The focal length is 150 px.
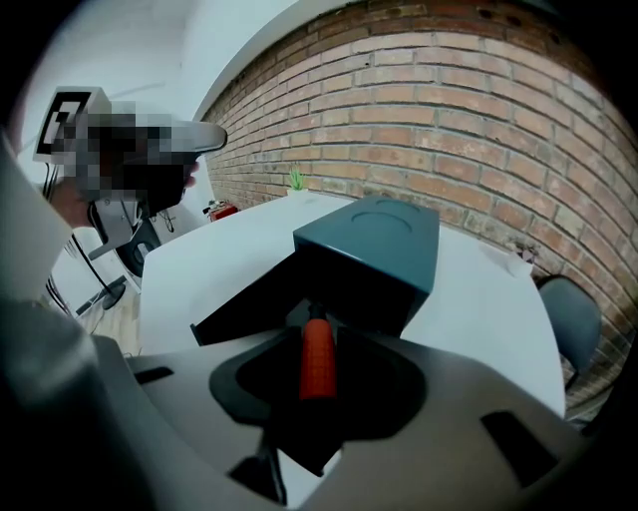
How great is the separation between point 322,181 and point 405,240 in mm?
473

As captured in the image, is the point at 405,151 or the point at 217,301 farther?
the point at 405,151

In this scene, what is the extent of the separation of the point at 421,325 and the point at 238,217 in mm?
478

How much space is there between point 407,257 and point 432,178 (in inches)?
13.41

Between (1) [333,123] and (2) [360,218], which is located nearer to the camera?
(2) [360,218]

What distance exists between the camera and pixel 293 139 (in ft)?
1.712

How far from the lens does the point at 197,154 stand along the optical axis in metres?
0.122

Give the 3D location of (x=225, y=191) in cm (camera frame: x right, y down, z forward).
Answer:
(-88.6, -59.4, 124.1)

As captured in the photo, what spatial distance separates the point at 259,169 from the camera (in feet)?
2.476

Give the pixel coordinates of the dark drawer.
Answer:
(261,303)

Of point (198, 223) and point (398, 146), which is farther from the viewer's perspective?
point (198, 223)

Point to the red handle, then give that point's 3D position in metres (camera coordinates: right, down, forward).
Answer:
[319, 356], at (0.000, 0.065, 0.083)

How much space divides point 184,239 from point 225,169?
1081 millimetres

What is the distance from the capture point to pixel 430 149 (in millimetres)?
277

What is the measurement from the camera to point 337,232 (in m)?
0.168

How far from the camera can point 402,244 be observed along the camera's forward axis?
0.474ft

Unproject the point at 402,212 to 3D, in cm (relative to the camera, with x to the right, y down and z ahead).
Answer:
(13.6, -6.7, 22.2)

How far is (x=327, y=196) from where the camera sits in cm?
55.0

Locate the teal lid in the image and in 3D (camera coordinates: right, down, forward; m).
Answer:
[374, 249], at (0.053, -0.004, 0.140)

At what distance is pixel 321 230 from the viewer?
17.3 cm
